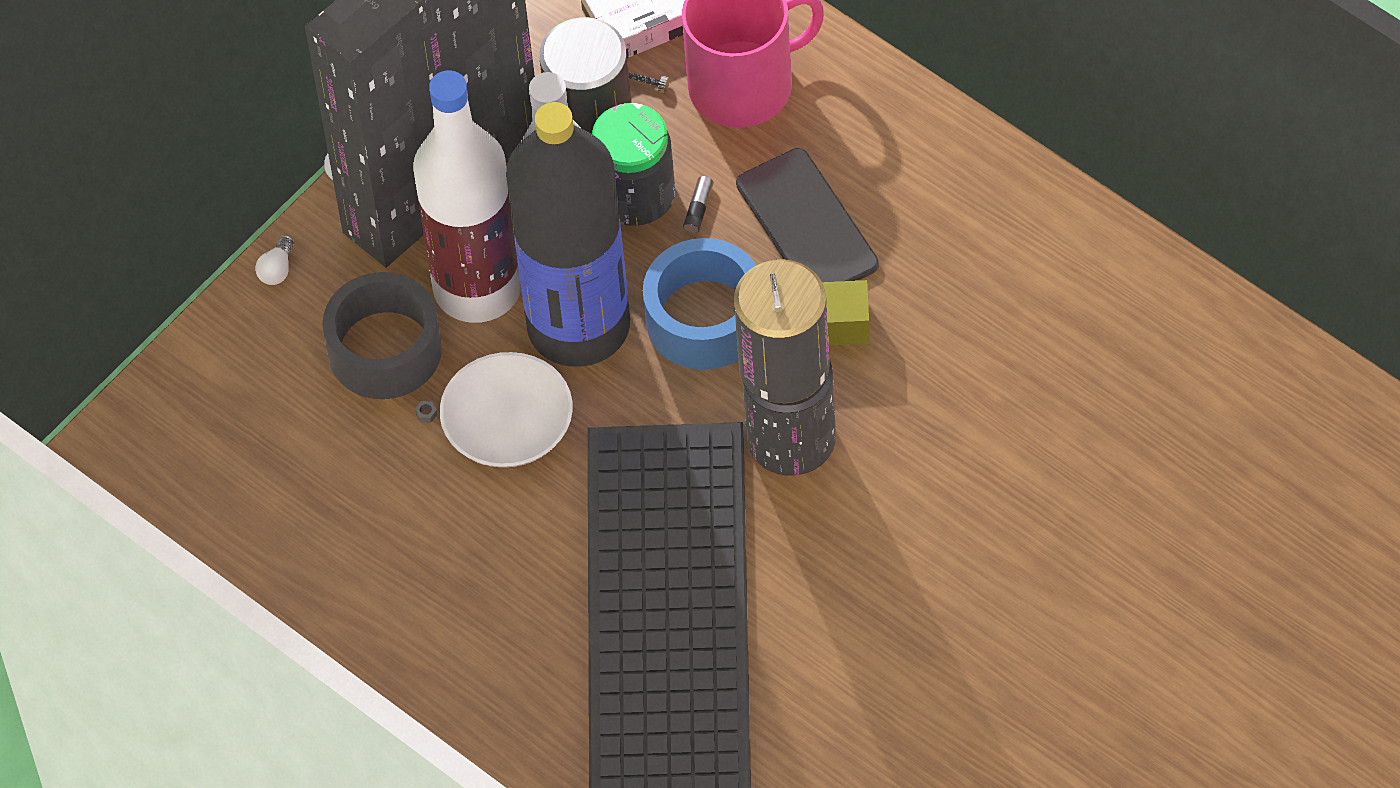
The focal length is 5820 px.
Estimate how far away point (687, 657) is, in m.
4.73
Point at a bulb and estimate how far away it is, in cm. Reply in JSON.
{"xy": [275, 262], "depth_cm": 493.5}
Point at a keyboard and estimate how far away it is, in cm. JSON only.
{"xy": [667, 607], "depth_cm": 476.0}
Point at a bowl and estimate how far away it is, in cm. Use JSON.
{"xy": [506, 409], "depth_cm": 487.7}
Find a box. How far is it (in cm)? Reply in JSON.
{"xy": [394, 103], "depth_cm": 479.1}
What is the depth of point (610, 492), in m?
4.82
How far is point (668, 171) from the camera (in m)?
4.93
